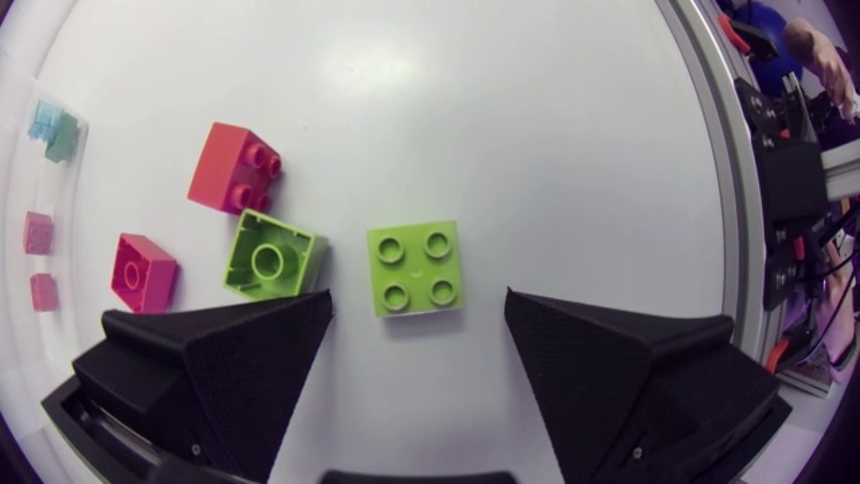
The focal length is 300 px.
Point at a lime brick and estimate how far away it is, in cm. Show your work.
Position in the image: (415, 269)
Opposite edges: (370, 273), (460, 263)
Size in the image = √((460 - 370)² + (273 - 263)²) = 91 px
Physical size ≈ 3.1 cm
Depth = focal length × physical size / size in the image = 300 × 3.1 / 91 = 10.2 cm
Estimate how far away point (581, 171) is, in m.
0.13
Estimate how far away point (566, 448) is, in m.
0.05
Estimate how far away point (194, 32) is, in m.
0.13
